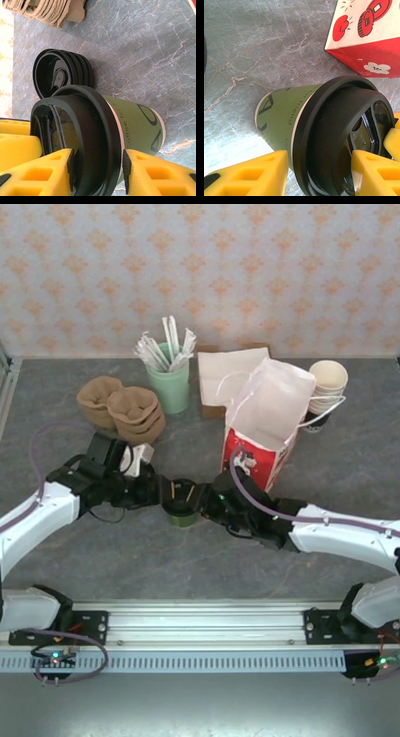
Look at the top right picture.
Which side would I find the red bag seen at (392, 49) on relative to my fingers, left or right?
Answer: right
Sideways distance, fingertips to the short green paper cup seen at (282, 118)?
Answer: left by 2.5 cm
Compute the lateral displacement of the black lid seen at (331, 130) from the center of the fingertips.
Answer: right by 0.6 cm
